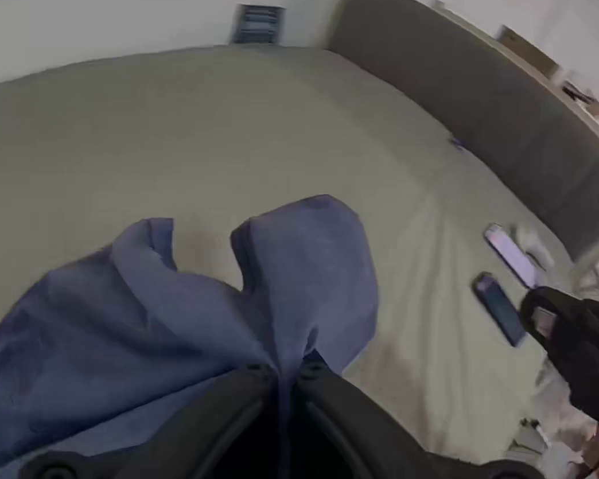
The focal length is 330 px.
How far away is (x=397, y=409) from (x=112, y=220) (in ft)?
1.443

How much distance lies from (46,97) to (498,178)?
3.622 ft

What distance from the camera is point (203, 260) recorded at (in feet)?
1.312

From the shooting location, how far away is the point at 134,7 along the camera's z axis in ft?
2.023

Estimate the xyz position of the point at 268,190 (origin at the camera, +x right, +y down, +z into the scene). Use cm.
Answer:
(-4.9, -7.7, 51.0)

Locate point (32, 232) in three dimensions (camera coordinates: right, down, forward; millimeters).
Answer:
(-343, -3, 328)

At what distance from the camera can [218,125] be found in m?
0.574

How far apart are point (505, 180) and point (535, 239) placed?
7.76 inches

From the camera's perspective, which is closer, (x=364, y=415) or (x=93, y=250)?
(x=364, y=415)

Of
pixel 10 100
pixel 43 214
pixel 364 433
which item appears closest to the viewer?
pixel 364 433

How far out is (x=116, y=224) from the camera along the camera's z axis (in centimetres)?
38.3

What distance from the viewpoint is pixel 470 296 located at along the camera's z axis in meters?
0.524

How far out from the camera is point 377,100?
0.827 m

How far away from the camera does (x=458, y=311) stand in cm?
49.3

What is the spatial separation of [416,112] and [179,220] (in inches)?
28.80

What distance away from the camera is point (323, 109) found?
0.728m

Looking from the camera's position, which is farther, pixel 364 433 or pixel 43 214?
pixel 43 214

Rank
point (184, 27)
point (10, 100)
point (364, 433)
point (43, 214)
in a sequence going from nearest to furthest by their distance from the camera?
point (364, 433) < point (43, 214) < point (10, 100) < point (184, 27)

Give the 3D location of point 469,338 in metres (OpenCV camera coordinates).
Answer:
(0.272, 0.163, 0.468)

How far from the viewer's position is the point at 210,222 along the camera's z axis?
0.438 metres

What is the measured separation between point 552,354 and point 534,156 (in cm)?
72.6

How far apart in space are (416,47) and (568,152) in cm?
52.1
